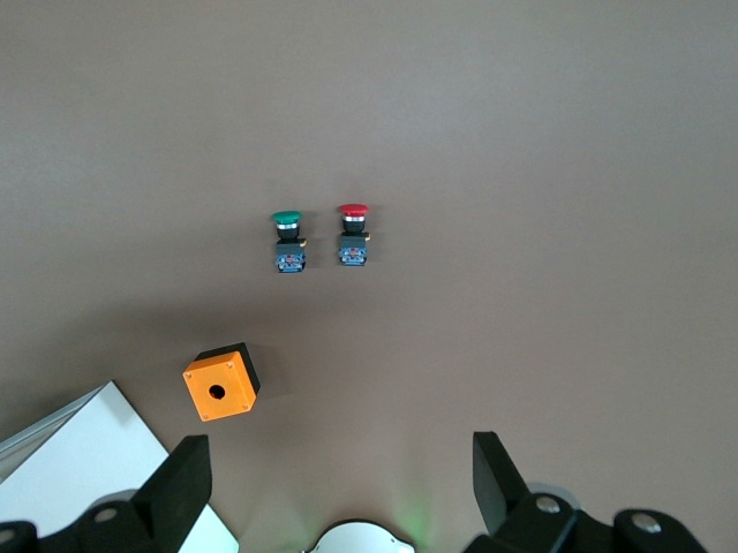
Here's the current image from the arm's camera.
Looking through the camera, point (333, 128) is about 57.6 centimeters away.
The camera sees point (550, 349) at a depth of 66.2 centimeters.
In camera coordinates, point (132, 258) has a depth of 61.9 centimeters.
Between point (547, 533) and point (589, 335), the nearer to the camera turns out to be point (547, 533).
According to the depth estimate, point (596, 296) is 64.1 centimeters from the camera.
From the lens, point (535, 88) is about 56.5 centimeters away.
